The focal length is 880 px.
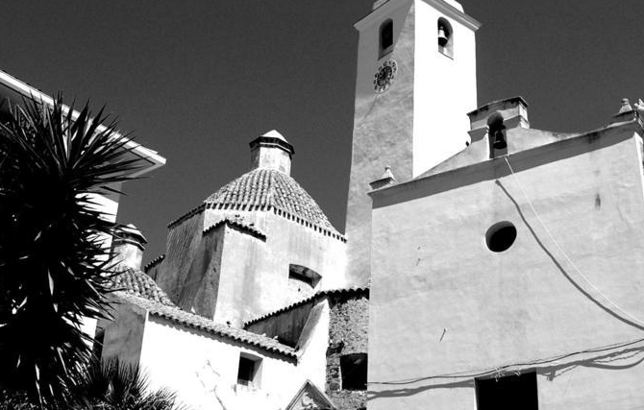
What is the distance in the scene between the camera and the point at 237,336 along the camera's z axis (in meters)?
23.0

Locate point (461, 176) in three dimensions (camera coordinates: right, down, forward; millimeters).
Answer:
(3251, -670, 20414)

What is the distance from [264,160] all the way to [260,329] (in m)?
10.7

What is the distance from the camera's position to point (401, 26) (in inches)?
1258

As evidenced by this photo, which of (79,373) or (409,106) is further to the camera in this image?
(409,106)

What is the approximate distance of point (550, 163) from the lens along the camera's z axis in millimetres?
19126

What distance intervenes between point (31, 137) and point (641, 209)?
1174 centimetres

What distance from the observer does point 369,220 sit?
29407 mm

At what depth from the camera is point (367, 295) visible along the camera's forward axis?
88.4 ft

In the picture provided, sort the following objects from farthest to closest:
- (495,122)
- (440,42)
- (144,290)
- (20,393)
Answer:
(440,42)
(144,290)
(495,122)
(20,393)

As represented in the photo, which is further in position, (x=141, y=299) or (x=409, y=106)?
(x=409, y=106)

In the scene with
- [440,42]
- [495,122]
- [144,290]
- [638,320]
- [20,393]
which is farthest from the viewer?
[440,42]

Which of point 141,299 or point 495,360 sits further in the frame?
point 141,299

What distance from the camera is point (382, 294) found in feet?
67.4

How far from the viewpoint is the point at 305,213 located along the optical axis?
3393 centimetres

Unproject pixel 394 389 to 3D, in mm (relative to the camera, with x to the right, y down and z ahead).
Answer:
(1602, 4073, 19304)

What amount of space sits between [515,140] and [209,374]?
9.40 m

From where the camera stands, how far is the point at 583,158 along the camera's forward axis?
1868 cm

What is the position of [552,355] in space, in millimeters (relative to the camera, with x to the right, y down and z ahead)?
(4593, 3011, 17471)

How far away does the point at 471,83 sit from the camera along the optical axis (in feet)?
105

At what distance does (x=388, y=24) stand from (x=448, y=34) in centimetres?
225

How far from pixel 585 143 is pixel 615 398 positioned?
215 inches

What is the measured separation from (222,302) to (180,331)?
8173 mm
